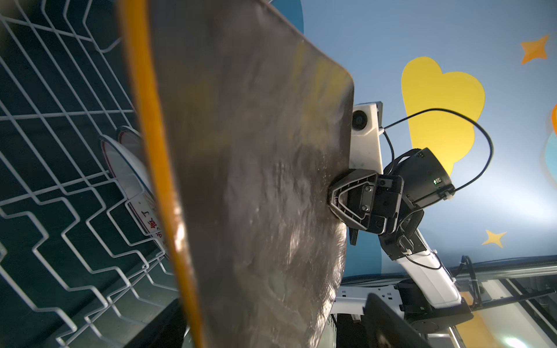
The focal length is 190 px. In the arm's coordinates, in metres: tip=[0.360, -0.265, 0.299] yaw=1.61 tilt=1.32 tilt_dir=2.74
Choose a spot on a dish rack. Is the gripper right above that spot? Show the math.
Dish rack: at (119, 277)
Going straight down, the gripper lands at: (51, 326)
Offset right in the image ≈ 0.046 m
Offset up in the image ≈ 0.056 m
Image right, in the arm's axes = (cos(yaw), sin(yaw)) = (cos(1.61), sin(1.61)) = (-0.039, 0.999)
Image up, in the arm's axes = (-sin(yaw), cos(yaw)) = (-0.999, -0.039)
Move = offset right × image right + offset up × image up = 0.046 × (-0.039, 0.999) + 0.056 × (-0.999, -0.039) = (-0.058, 0.044) m
Target = tip + move = (0.360, -0.265) + (-0.058, 0.044) = (0.302, -0.221) m
Distance to move = √((-0.058)² + 0.044²) = 0.073 m
Lined up (within 0.02 m)? 0.073 ≥ 0.02, so no
